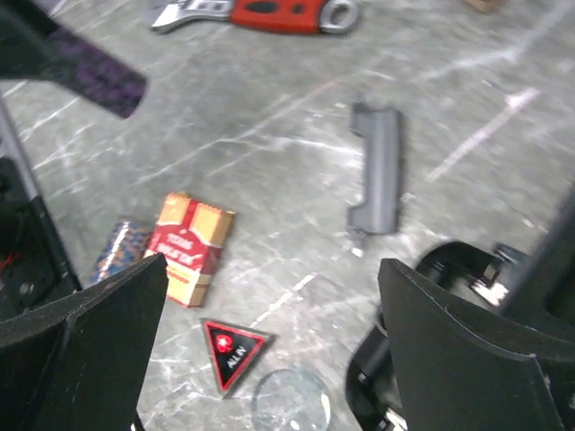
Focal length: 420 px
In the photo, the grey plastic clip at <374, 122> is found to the right of the gripper.
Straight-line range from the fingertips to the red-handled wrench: 31.2 cm.
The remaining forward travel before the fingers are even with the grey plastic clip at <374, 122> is 19.4 cm.
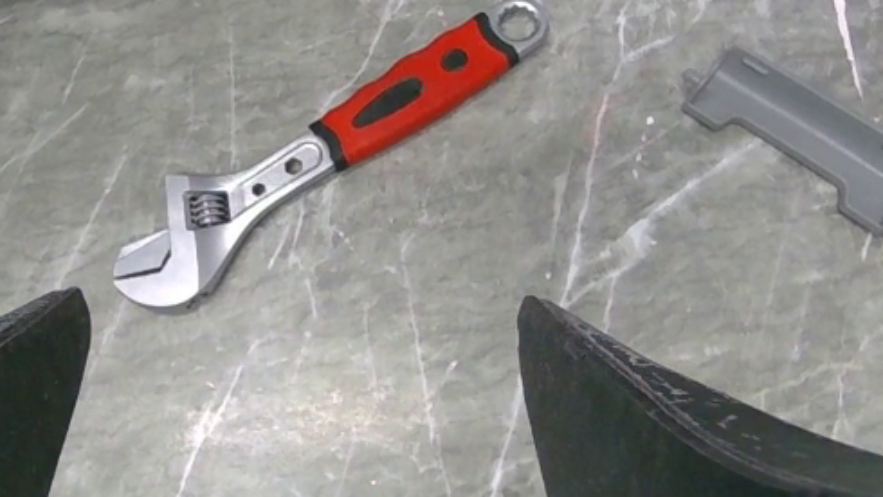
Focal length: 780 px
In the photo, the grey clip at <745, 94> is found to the right of the gripper.
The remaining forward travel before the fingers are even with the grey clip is 20.6 cm.
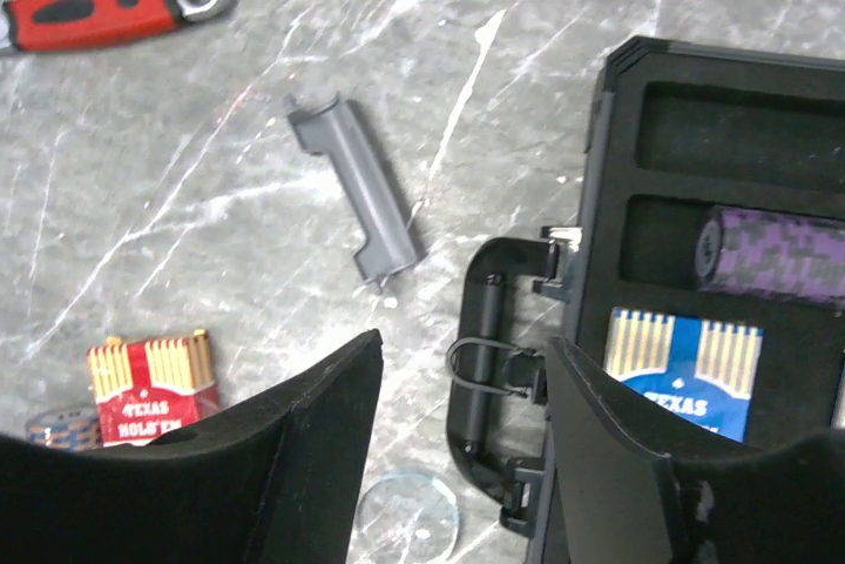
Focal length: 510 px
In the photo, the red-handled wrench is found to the left of the gripper.
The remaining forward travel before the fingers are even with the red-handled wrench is 21.8 cm.
